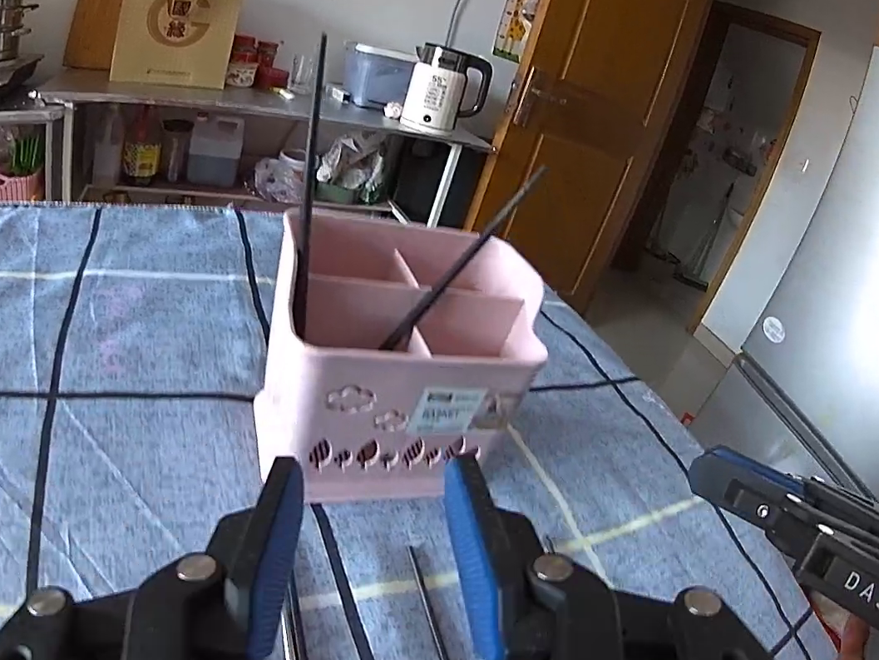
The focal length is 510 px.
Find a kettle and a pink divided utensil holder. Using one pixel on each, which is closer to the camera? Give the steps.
Kettle: pixel (436, 91), depth ≈ 119.6 cm
Pink divided utensil holder: pixel (371, 425), depth ≈ 27.1 cm
Depths: 27.1 < 119.6
Closer: pink divided utensil holder
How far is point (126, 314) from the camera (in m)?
0.380
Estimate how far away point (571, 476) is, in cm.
35.6
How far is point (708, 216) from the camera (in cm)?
329.8
